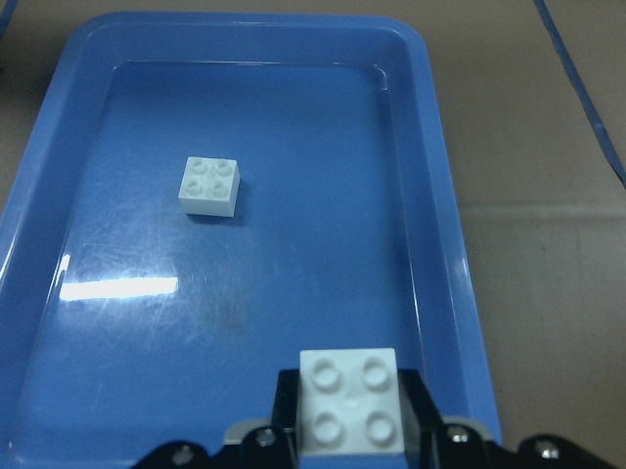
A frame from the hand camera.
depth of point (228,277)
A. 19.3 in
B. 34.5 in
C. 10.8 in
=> C.
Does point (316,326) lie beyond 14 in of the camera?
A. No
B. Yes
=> A.
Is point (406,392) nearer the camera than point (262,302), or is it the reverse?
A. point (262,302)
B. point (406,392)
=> B.
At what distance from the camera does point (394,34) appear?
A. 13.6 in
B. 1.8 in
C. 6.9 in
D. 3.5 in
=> A.
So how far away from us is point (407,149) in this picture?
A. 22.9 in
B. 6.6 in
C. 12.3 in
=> C.
